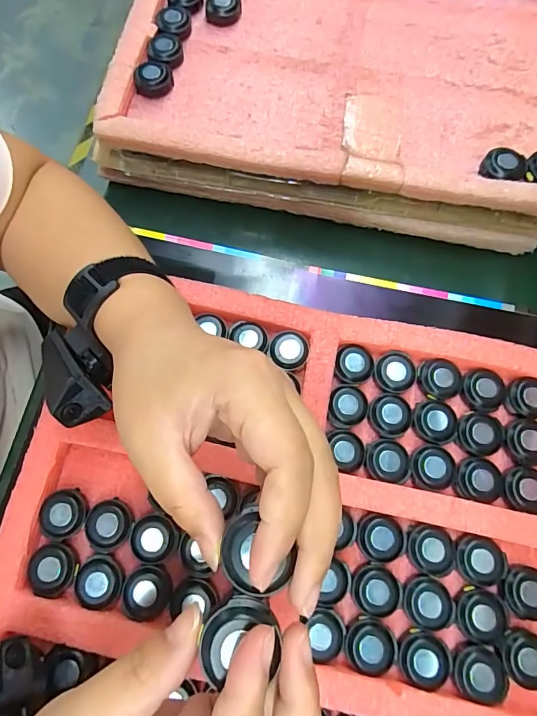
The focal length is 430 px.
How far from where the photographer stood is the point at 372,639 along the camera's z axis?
0.886 ft

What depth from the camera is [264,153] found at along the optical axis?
0.311 metres

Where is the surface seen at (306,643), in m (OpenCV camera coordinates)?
(0.013, 0.098, 0.155)

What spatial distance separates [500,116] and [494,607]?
0.359 m

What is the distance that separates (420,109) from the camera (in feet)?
1.140

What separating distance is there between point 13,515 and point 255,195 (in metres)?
0.291

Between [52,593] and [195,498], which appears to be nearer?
[195,498]

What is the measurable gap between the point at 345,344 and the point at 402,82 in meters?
0.232

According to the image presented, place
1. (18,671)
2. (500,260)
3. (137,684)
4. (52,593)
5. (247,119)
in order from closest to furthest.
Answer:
(137,684) → (18,671) → (52,593) → (247,119) → (500,260)

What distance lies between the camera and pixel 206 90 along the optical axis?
34.3cm

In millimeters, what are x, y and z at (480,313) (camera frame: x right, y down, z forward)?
(174, -38, 364)

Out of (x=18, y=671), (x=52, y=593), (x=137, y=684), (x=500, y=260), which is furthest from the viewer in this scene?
(x=500, y=260)

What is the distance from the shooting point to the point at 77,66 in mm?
1292

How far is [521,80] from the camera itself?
1.189 feet

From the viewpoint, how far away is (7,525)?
0.266 m

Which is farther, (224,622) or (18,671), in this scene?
(18,671)

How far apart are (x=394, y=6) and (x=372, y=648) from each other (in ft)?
1.676

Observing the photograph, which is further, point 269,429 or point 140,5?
point 140,5

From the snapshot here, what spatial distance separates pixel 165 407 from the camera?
6.71 inches

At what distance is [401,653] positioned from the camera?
273 millimetres

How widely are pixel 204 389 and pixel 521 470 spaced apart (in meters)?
0.245

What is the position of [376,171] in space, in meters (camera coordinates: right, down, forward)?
(0.078, -0.138, 0.315)

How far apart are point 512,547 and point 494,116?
1.061 ft
